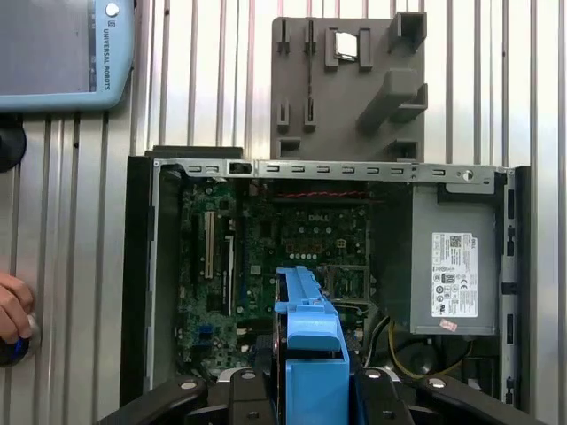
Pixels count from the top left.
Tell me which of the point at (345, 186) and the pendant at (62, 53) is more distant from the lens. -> pendant at (62, 53)
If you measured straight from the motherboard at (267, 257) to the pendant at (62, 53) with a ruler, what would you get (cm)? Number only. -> 38.0
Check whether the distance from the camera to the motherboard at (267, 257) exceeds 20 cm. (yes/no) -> yes
